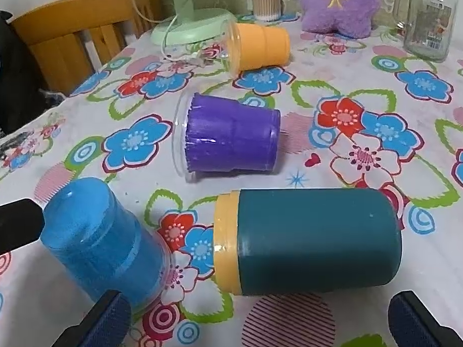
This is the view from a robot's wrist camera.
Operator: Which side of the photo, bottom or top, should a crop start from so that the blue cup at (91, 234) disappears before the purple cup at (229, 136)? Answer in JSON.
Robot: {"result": "bottom"}
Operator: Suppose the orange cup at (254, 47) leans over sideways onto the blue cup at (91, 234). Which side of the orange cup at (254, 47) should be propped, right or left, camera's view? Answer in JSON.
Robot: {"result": "left"}
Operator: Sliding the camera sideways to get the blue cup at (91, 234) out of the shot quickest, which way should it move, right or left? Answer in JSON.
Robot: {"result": "right"}
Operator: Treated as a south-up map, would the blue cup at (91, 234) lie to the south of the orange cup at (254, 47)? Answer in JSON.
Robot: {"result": "no"}
